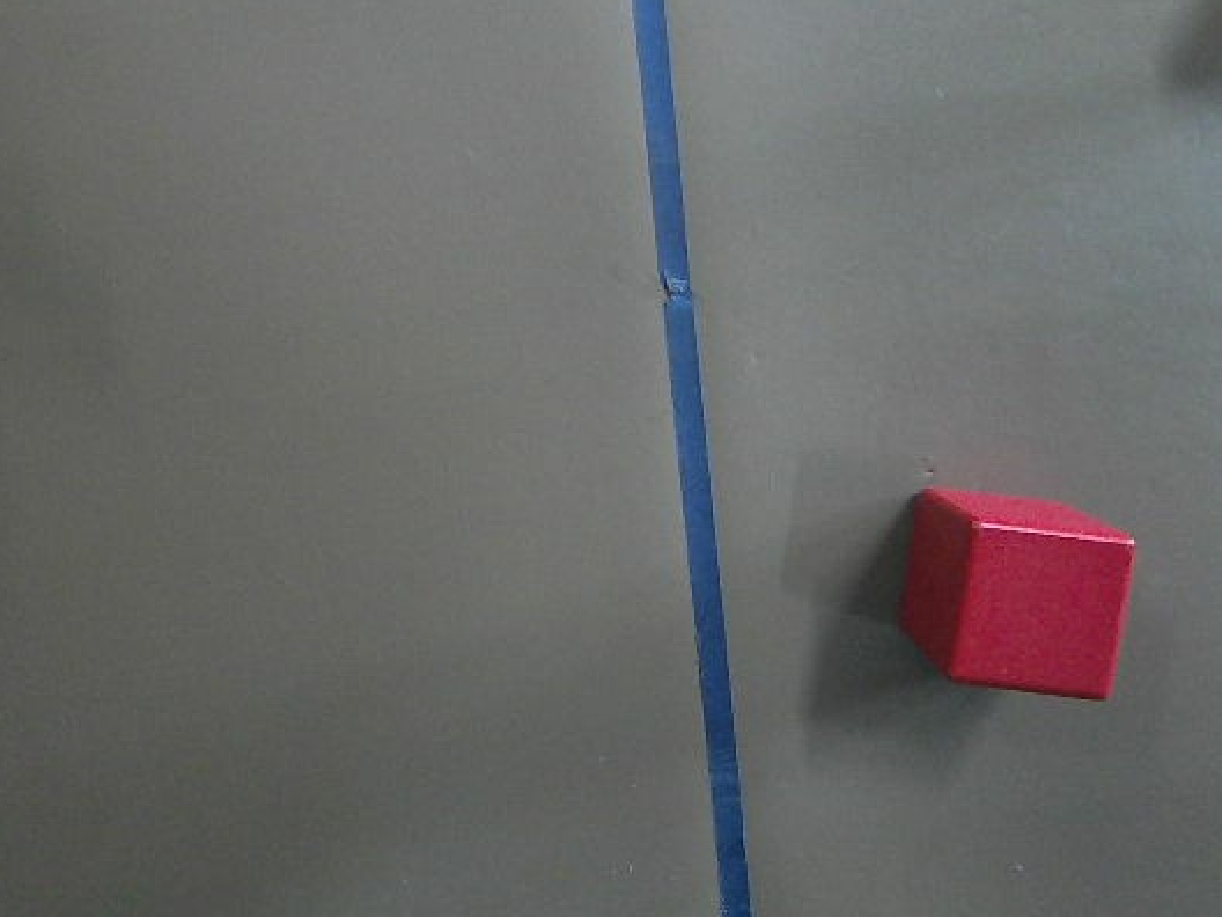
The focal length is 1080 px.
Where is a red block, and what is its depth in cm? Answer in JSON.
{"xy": [1019, 591], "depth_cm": 30.6}
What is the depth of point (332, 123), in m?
0.343
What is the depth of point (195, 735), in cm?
35.8
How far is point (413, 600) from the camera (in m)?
0.356
